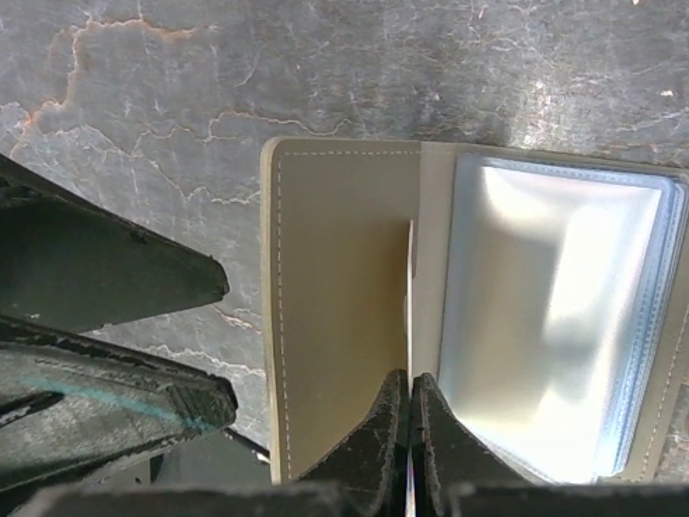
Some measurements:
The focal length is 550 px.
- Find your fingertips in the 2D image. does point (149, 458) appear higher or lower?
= lower
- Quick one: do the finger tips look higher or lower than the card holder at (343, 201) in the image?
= lower
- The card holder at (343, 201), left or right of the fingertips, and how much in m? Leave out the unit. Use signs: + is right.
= -0.015
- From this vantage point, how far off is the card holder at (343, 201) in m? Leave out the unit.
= 0.130
